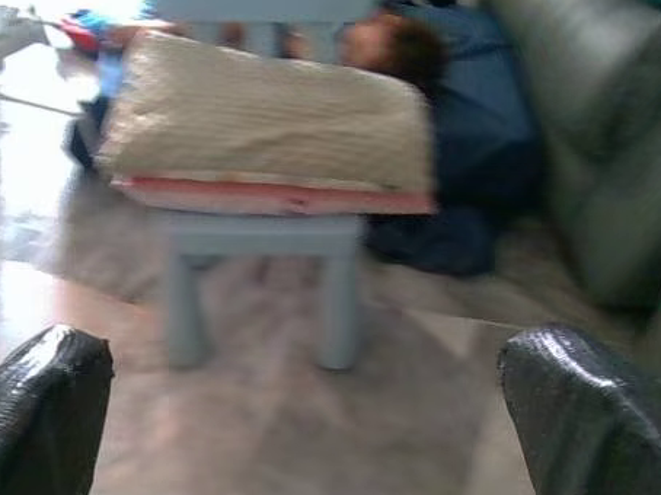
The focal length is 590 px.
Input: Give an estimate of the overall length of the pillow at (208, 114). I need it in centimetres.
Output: 41.8 cm
